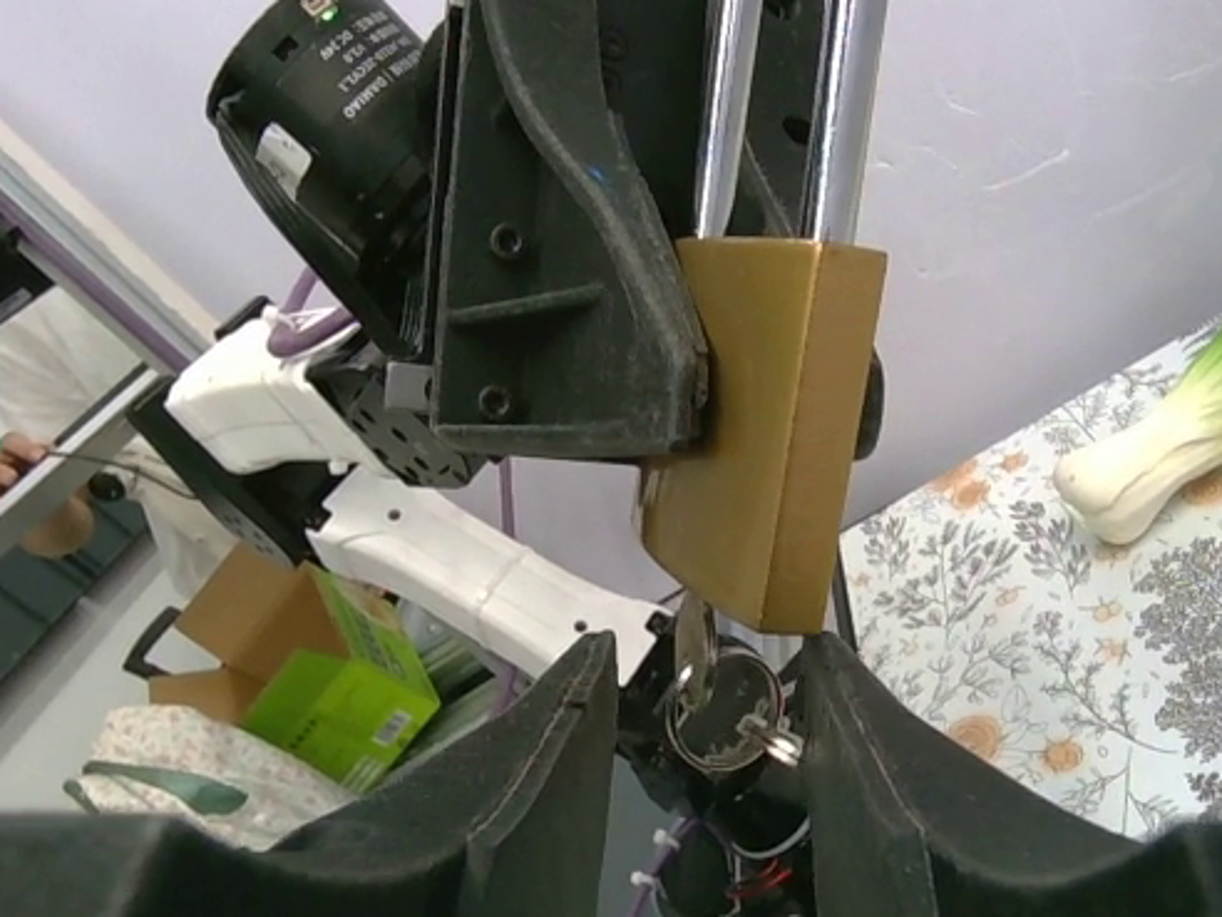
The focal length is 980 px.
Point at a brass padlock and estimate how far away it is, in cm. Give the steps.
Location: (743, 515)
Edge pixels: (727, 614), (784, 238)
Apparent size = √((784 − 727)² + (614 − 238)²) = 380 px
Real size ≈ 4.5 cm
Depth = focal length × real size ÷ apparent size = 980 × 4.5 ÷ 380 = 11.6 cm
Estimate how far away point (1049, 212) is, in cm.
67.8
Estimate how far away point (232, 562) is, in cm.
104.0
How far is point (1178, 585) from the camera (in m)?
0.518
